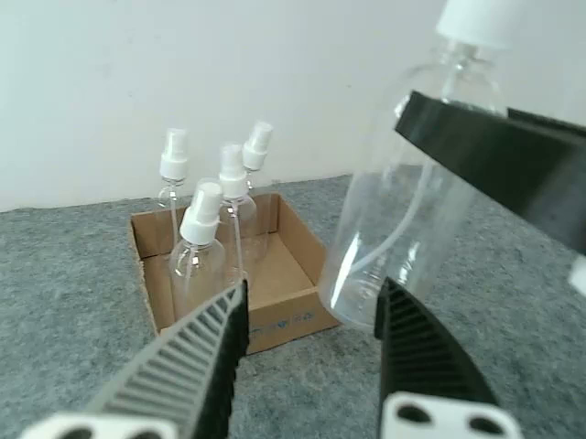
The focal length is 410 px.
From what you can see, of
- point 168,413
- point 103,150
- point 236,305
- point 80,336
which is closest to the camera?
point 168,413

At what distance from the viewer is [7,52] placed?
0.426 metres

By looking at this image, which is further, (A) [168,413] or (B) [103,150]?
(B) [103,150]

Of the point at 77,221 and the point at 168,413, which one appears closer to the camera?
the point at 168,413

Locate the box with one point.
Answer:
(274, 315)

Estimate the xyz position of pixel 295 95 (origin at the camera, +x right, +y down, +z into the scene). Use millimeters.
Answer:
(3, -171, 553)

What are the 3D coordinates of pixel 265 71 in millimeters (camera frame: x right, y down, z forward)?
(-35, -192, 522)

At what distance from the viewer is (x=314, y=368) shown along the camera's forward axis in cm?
36.0

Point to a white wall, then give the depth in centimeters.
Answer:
[110,72], 47.0 centimeters

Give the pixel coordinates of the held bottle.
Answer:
[413,201]

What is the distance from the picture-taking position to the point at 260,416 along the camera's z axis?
32.7cm

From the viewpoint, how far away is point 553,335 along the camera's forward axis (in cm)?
41.4

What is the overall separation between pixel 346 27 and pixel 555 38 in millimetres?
336

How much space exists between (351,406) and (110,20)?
44.9 cm

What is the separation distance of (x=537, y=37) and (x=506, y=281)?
37.5 cm

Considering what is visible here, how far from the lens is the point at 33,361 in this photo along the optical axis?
35.2cm

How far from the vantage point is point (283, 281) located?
17.83 inches

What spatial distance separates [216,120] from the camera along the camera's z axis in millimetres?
539

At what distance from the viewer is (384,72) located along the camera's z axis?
57.7 cm

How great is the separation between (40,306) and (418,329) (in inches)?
15.83
